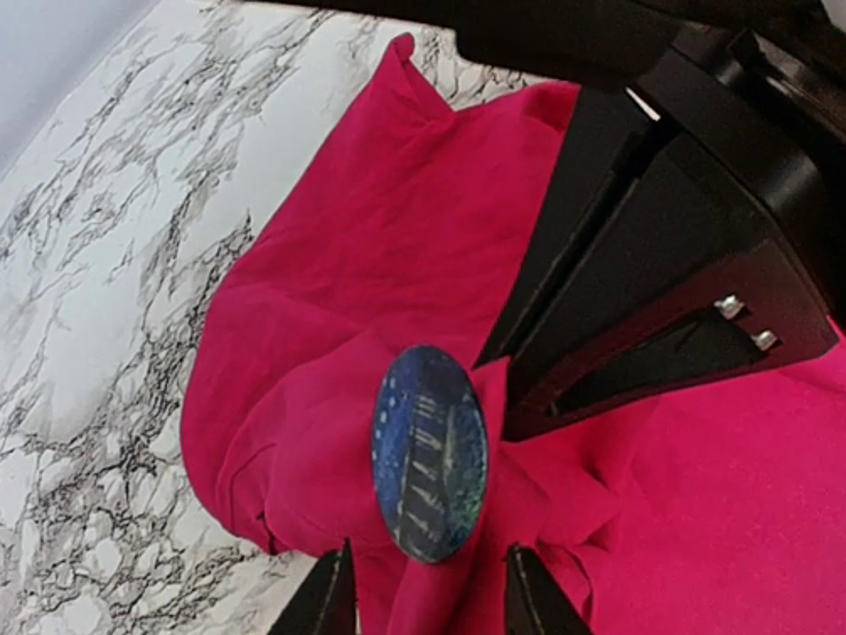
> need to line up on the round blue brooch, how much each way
0.0 centimetres to the right, 1.8 centimetres up.
